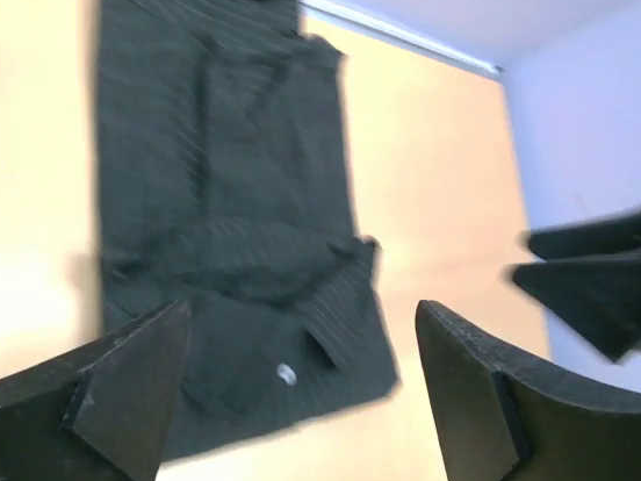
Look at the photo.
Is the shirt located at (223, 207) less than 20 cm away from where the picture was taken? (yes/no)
no

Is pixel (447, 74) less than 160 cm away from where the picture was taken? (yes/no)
yes

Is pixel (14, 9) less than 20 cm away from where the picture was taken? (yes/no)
no

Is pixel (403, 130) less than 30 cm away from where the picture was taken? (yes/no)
no

